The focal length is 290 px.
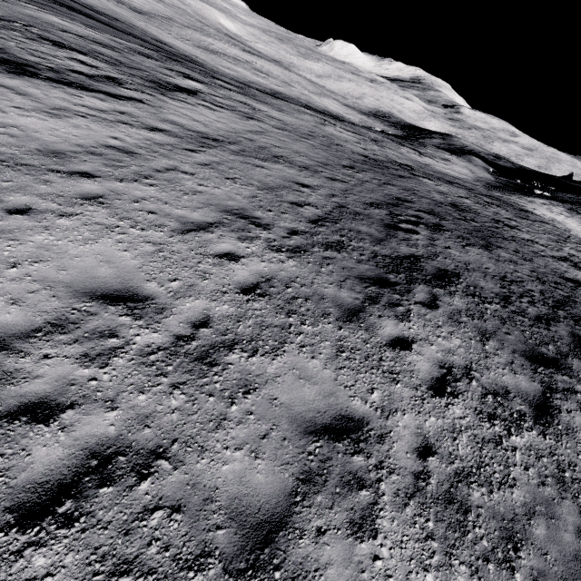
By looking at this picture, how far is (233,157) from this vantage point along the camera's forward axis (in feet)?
36.0

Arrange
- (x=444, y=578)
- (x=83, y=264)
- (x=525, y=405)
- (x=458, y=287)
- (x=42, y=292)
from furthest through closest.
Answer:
(x=458, y=287), (x=525, y=405), (x=83, y=264), (x=42, y=292), (x=444, y=578)

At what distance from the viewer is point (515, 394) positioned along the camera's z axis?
5836 mm

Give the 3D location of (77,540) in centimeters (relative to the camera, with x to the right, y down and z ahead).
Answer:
(-204, 240, 279)

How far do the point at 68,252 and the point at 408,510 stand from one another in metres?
6.70

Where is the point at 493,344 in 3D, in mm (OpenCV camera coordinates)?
(4723, 1257, 6762)

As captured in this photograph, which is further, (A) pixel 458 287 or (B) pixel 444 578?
(A) pixel 458 287

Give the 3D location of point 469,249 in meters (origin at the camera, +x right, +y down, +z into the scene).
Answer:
(6.94, -1.60, 11.25)

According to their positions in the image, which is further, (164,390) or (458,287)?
(458,287)

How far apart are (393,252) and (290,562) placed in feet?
25.8

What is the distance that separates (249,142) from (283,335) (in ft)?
35.0

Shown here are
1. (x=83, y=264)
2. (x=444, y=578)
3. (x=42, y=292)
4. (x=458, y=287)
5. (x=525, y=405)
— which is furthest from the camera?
(x=458, y=287)

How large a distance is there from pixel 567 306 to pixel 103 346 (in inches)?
540

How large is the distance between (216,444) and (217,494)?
548mm

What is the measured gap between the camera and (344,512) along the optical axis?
142 inches

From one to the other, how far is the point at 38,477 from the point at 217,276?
3866 millimetres

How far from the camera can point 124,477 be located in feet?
10.6

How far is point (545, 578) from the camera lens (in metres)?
3.67

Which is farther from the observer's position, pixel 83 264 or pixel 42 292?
pixel 83 264

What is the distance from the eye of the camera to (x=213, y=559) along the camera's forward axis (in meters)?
2.96

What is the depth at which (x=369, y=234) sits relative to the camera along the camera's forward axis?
31.4ft

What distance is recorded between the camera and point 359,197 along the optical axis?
12.2 meters

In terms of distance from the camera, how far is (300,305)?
6055mm
